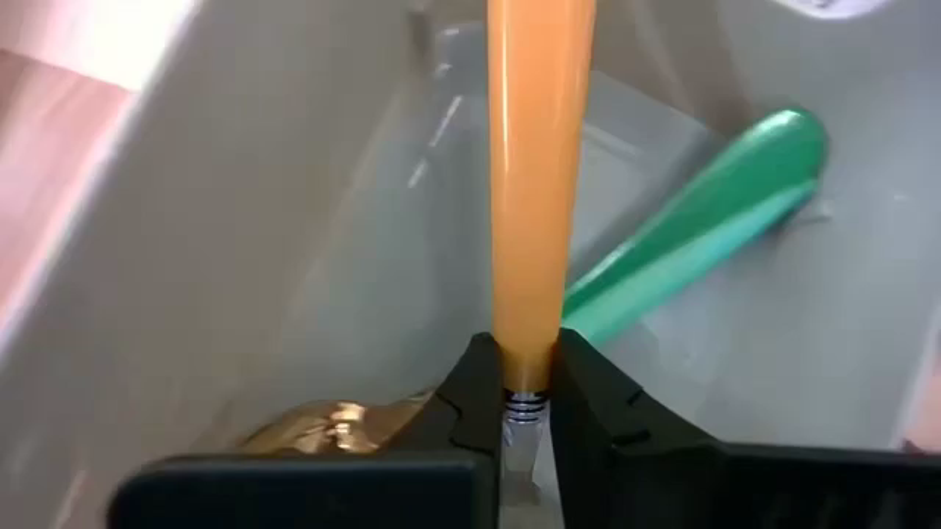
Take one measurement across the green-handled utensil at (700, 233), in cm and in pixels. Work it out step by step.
Physical span ~ 2.2 cm
Edges: (672, 200), (721, 259)
Apparent span = sqrt((721 - 672)**2 + (259 - 200)**2) = 77 px
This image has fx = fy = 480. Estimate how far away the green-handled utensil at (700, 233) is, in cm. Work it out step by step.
Distance from the camera = focal length * physical span / apparent span = 480 * 2.2 / 77 = 13.7 cm
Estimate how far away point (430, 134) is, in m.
0.137
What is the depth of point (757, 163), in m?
0.138
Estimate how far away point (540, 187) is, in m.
0.080
